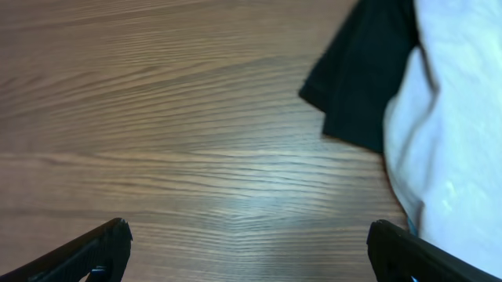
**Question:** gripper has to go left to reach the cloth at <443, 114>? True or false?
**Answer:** False

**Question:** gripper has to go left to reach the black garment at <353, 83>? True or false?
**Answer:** False

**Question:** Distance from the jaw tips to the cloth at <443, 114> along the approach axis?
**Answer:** 13.2 centimetres forward.

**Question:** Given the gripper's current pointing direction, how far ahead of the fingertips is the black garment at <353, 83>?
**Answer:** 20.8 centimetres in the pointing direction.

